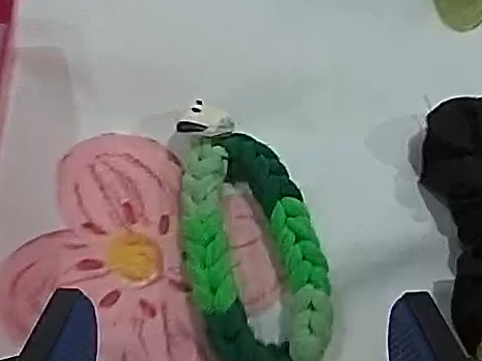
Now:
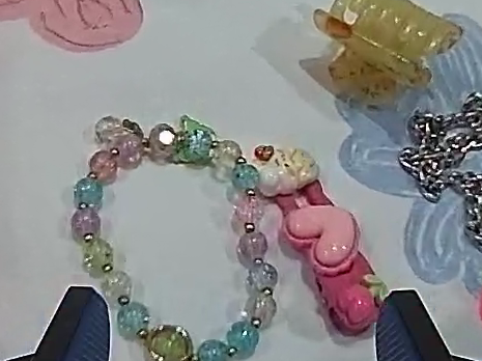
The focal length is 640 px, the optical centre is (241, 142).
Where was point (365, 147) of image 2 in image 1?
out of view
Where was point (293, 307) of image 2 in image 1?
out of view
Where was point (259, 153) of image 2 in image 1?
out of view
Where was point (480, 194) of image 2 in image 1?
out of view
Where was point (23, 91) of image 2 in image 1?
out of view
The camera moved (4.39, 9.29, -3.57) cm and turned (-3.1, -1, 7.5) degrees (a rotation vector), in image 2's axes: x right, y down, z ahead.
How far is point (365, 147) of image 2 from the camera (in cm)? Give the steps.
Match in image 1: out of view, so can't triangulate
Depth ≈ 19.9 cm
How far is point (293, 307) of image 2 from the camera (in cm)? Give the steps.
Match in image 1: out of view, so can't triangulate
Depth ≈ 16.8 cm
